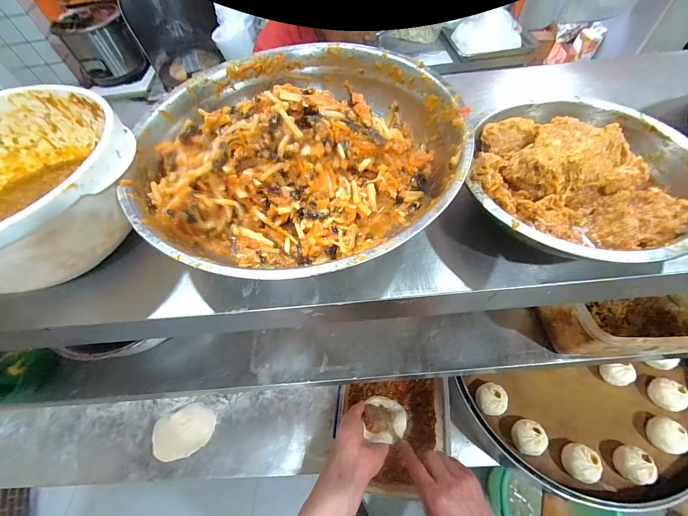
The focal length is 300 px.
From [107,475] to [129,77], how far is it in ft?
4.037

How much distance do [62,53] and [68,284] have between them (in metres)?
1.311

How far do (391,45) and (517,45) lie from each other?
0.465 m

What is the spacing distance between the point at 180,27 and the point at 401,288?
4.439ft

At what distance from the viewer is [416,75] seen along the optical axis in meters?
0.258

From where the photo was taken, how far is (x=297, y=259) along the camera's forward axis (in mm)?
236

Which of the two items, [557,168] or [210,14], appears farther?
[210,14]

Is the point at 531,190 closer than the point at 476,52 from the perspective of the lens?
Yes

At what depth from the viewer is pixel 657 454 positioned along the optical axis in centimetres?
53.6

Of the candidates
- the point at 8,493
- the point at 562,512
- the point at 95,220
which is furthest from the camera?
the point at 8,493

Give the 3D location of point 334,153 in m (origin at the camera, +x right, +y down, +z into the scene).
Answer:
(-0.008, -0.085, 0.246)

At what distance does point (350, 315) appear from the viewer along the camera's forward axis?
487 mm

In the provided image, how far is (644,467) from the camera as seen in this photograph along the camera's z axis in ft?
1.663

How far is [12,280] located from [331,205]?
21.1 cm

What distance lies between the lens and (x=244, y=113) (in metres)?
0.232

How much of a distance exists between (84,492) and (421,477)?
1.268m

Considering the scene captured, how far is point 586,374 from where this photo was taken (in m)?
0.640

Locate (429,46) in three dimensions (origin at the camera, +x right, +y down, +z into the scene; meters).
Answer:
(0.339, -0.840, 1.207)

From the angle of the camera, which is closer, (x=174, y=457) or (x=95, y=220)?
(x=95, y=220)

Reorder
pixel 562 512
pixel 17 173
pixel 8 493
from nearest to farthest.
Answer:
pixel 17 173 < pixel 562 512 < pixel 8 493

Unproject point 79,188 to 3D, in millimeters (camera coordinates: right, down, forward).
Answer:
(-162, -43, 186)

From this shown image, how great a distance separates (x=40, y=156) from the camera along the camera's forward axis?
267 millimetres

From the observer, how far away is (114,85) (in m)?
1.091
